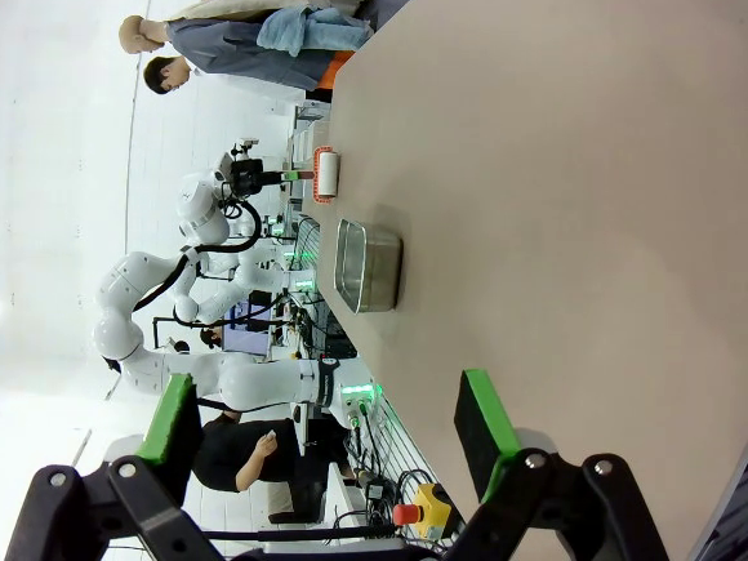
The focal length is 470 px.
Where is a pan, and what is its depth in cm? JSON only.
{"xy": [368, 266], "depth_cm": 61.4}
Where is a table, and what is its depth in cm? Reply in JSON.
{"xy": [542, 136], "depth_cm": 33.9}
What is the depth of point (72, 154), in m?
4.257
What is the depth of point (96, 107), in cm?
424.8
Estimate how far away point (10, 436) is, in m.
2.933
